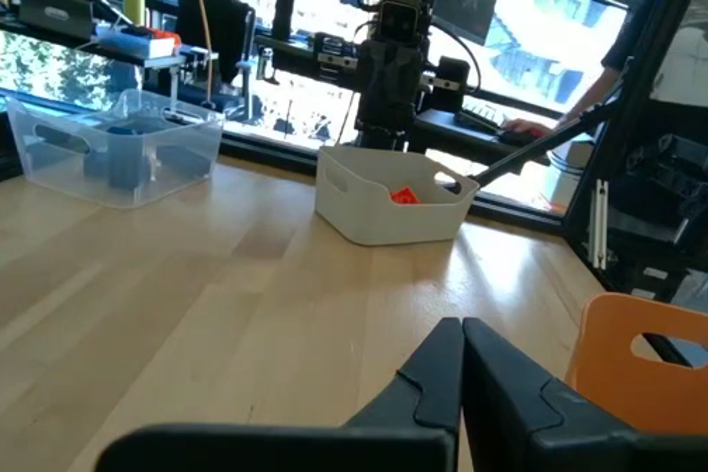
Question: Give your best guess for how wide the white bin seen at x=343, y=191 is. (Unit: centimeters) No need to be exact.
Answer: 21 centimeters, roughly.

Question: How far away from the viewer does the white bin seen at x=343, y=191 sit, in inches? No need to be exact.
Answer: Its depth is about 22 inches.

